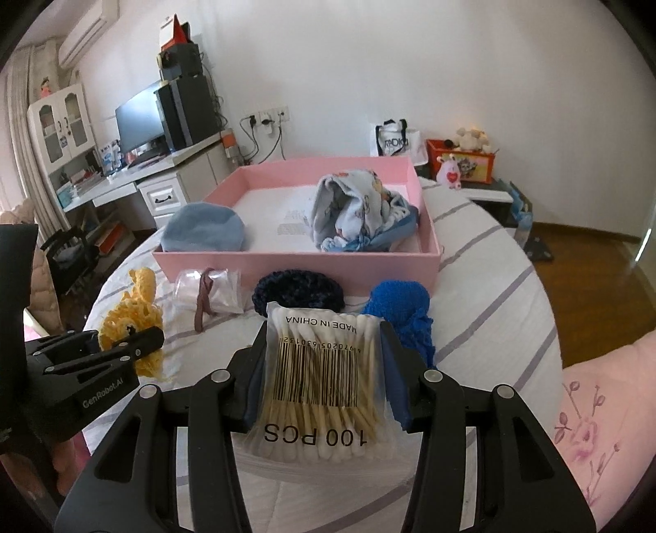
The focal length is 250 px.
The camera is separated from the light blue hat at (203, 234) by 0.285 m.
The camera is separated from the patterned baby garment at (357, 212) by 0.210 m.
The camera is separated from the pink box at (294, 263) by 0.219 m.
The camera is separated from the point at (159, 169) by 1.031 m.
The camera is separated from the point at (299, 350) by 0.099 m.
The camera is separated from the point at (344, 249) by 0.226 m.
